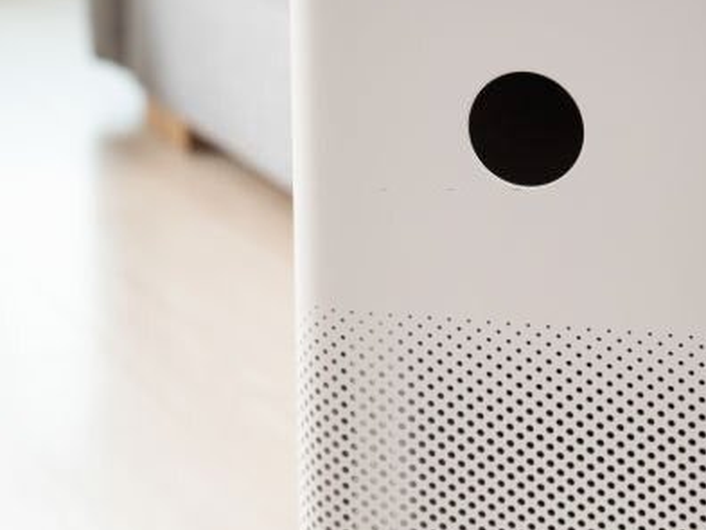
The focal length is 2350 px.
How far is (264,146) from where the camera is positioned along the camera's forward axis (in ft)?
8.03

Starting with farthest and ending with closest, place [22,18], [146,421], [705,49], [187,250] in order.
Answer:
[22,18] → [187,250] → [146,421] → [705,49]

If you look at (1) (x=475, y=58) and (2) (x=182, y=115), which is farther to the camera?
(2) (x=182, y=115)

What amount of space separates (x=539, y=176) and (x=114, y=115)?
189 centimetres

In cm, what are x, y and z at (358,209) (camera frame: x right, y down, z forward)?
(0, -3, 107)

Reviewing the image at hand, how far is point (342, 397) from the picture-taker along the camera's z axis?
1098 millimetres

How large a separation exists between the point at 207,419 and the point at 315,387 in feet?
2.72

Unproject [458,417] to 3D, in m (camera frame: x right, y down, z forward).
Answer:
(0.05, 0.07, 1.07)

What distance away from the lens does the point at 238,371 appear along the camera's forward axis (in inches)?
80.3

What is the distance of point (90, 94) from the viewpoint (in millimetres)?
2986

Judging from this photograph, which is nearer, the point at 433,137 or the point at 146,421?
the point at 433,137

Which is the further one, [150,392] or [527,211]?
[150,392]

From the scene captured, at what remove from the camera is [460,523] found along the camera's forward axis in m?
1.08

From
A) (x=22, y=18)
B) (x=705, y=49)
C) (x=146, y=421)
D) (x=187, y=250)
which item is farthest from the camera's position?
(x=22, y=18)

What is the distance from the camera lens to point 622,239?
1.02m

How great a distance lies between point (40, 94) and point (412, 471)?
6.45 ft

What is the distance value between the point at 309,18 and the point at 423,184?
92 millimetres

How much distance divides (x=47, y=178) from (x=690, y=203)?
168 centimetres

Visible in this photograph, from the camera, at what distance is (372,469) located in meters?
1.09

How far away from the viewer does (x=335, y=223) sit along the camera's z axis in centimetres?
108

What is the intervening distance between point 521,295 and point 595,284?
0.11ft

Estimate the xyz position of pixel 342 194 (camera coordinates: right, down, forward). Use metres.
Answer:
(0.00, -0.03, 1.07)

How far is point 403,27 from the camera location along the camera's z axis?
1.03m
